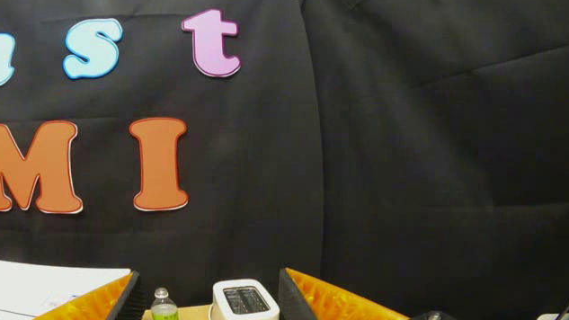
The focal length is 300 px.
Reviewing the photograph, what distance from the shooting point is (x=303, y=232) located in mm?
991

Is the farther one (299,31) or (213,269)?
(299,31)

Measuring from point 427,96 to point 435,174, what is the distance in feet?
0.774

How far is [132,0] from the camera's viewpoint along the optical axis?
71.2 cm

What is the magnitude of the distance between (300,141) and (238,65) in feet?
1.196

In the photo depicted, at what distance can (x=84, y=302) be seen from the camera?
8.8cm

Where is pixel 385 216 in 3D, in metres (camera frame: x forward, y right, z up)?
(0.821, 0.315, -0.192)

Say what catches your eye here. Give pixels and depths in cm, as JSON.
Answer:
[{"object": "small green-labelled bottle", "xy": [166, 319], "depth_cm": 48.9}, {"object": "white toaster", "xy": [244, 319], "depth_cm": 48.0}]

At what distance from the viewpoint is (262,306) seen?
532 mm

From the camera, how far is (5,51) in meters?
0.511

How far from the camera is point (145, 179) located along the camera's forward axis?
747mm

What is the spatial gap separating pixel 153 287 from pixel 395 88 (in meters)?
1.021

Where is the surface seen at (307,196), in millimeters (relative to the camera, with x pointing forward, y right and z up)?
(995, 86, -144)

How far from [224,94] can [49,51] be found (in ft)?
1.983

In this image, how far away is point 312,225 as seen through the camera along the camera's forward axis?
3.301 feet

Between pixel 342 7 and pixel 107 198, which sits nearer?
pixel 107 198

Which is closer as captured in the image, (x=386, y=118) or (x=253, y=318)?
(x=253, y=318)

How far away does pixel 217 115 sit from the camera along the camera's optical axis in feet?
2.842
